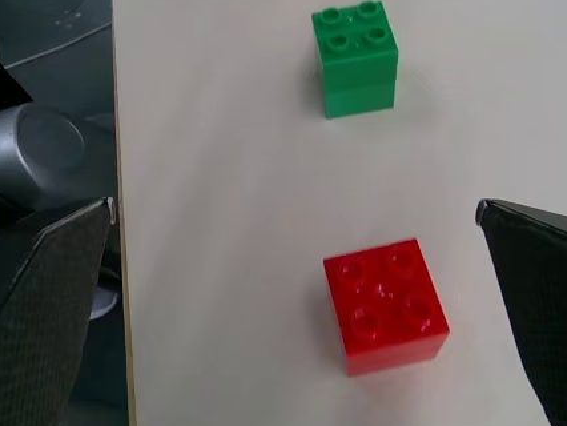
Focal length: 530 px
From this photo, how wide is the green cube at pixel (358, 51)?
Roughly 0.030 meters.
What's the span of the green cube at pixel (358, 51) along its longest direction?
Roughly 0.044 meters.
